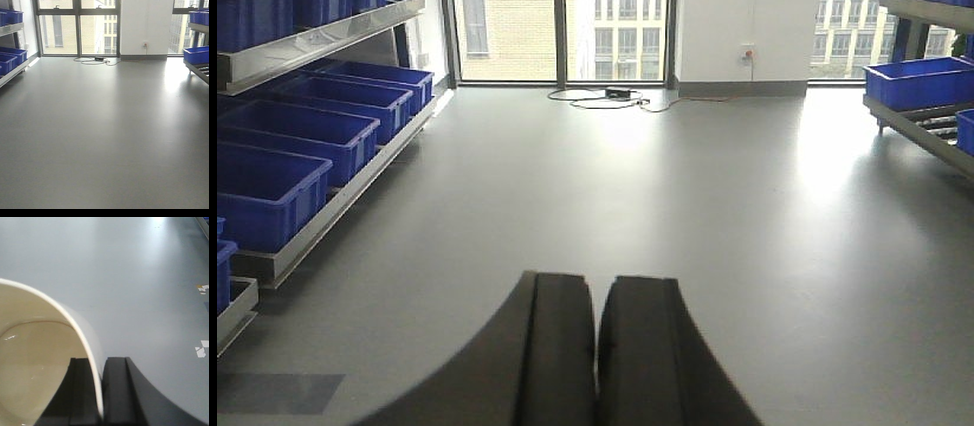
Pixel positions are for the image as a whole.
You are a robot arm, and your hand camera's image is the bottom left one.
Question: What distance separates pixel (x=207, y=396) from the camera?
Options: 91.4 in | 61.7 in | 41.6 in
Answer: 41.6 in

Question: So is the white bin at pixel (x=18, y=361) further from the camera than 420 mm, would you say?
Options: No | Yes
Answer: No

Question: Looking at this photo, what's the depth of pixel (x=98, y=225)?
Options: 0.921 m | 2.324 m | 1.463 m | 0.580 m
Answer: 2.324 m

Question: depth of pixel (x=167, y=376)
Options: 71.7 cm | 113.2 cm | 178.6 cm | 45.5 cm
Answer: 113.2 cm

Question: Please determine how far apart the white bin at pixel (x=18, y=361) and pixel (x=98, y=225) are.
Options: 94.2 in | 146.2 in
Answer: 94.2 in

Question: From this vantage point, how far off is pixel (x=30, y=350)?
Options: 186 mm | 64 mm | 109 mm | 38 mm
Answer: 186 mm

